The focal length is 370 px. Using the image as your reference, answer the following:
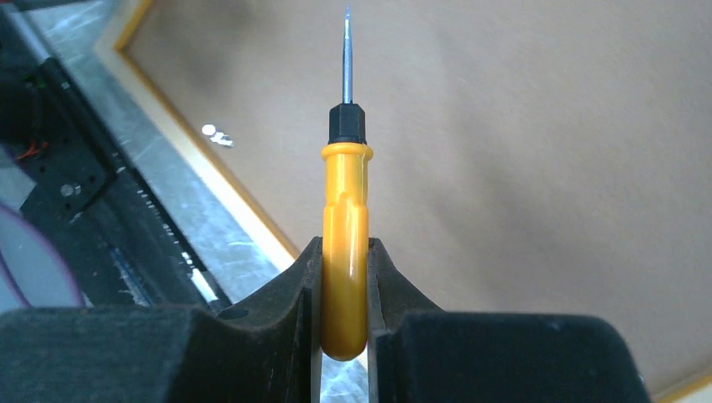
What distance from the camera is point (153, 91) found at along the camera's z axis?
0.270 metres

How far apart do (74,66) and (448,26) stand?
0.999 feet

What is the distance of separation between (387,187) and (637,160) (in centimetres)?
13.8

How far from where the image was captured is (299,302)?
81 millimetres

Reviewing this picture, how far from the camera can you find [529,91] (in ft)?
0.663

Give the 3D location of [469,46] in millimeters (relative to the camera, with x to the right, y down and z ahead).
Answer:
(61, -88, 207)

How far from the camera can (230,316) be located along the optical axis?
0.071 meters

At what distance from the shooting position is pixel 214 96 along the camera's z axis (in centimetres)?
25.8

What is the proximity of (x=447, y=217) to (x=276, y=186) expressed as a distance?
0.118 meters

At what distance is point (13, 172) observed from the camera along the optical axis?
0.333 metres

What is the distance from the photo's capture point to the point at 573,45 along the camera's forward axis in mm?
193

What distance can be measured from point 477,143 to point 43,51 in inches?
14.28

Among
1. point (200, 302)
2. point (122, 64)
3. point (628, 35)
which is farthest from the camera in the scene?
point (200, 302)

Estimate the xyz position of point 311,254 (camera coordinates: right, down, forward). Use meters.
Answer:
(-0.017, 0.018, 0.120)

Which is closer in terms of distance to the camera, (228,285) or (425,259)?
(425,259)

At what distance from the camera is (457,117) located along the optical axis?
0.215m

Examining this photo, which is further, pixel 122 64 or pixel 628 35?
pixel 122 64
